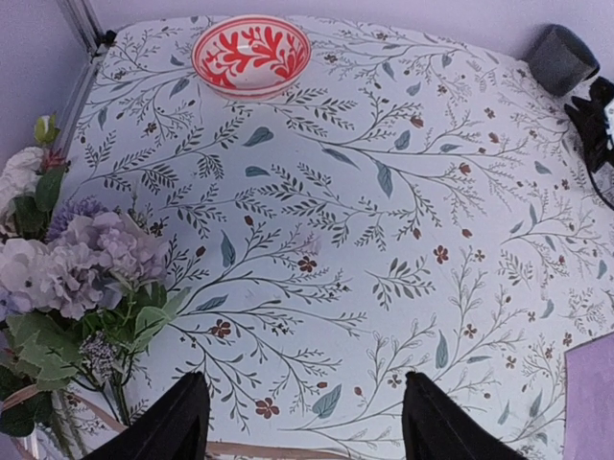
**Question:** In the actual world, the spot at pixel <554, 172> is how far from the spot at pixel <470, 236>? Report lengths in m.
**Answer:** Approximately 0.186 m.

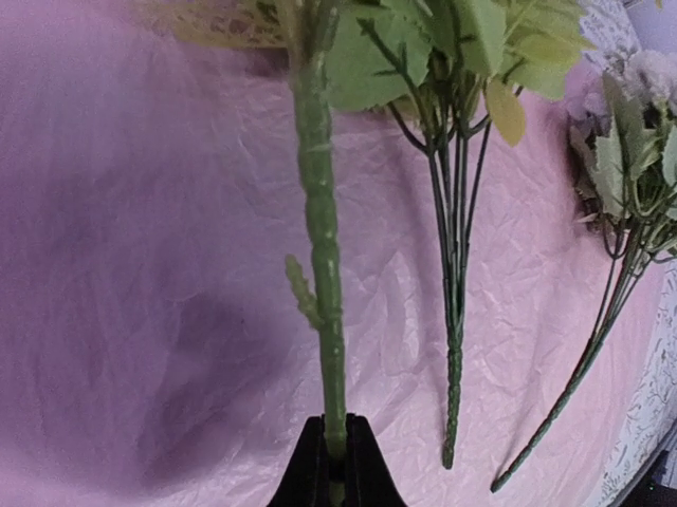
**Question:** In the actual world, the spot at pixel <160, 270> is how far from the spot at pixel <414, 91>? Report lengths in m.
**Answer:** Approximately 0.098 m.

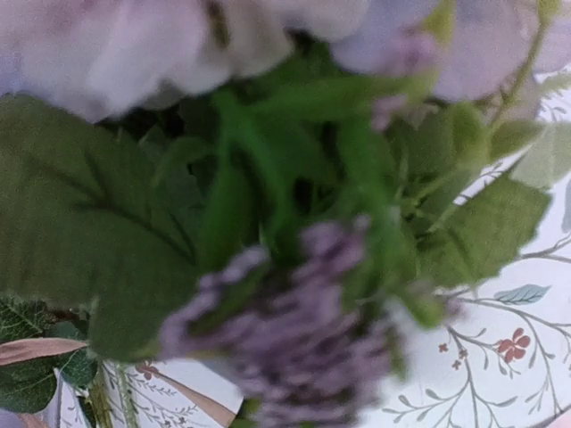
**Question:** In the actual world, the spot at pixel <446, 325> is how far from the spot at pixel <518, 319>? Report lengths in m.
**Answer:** Approximately 0.034 m.

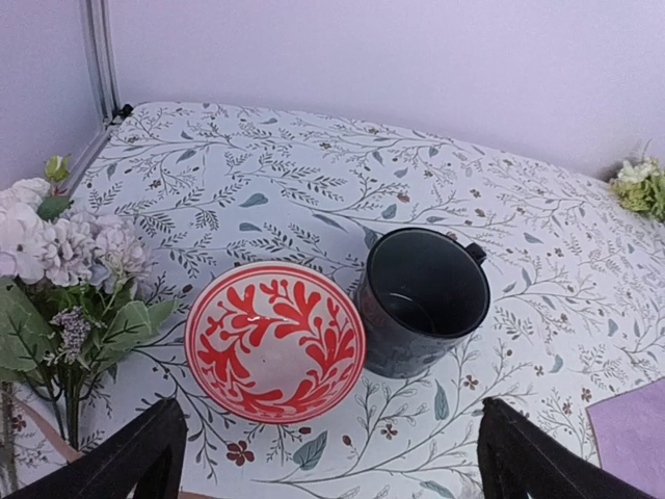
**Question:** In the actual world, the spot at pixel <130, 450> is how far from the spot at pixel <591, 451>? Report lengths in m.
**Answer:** Approximately 0.373 m.

